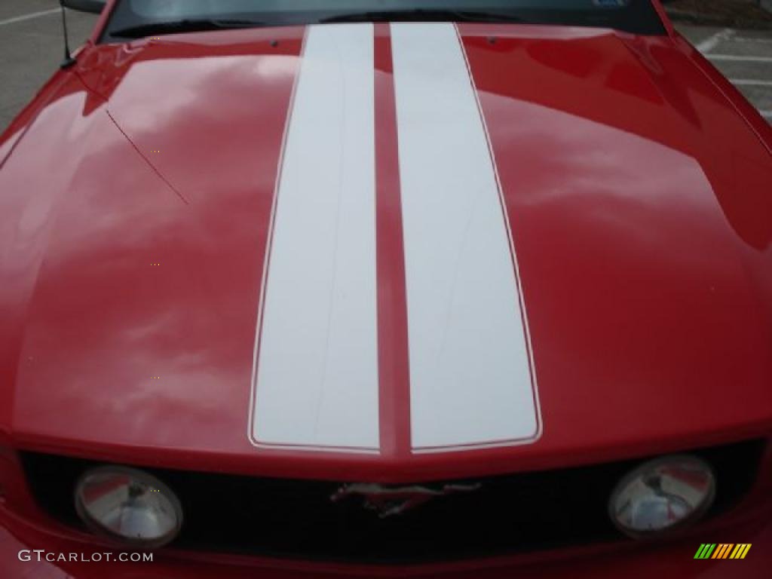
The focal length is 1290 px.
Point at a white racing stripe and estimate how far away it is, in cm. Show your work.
Pixel: (325, 258)
Edges: (313, 447), (338, 27)
Apparent size = sqrt((338 - 313)**2 + (447 - 27)**2) = 421 px
Actual size ~ 76.5 cm
Depth = focal length * actual size / apparent size = 1290 * 76.5 / 421 = 234.4 cm
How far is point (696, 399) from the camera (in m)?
2.161
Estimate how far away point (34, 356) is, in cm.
224.9
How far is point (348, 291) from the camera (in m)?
2.306
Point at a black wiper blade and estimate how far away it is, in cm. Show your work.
Pixel: (424, 16)
Edges: (319, 21), (521, 19)
Apparent size = sqrt((521 - 319)**2 + (21 - 19)**2) = 202 px
Actual size ~ 52.8 cm
Depth = focal length * actual size / apparent size = 1290 * 52.8 / 202 = 337.2 cm
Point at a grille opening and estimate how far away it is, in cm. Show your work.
Pixel: (405, 532)
Edges: (49, 510), (751, 483)
Apparent size = sqrt((751 - 49)**2 + (510 - 483)**2) = 703 px
Actual size ~ 121.9 cm
Depth = focal length * actual size / apparent size = 1290 * 121.9 / 703 = 223.7 cm
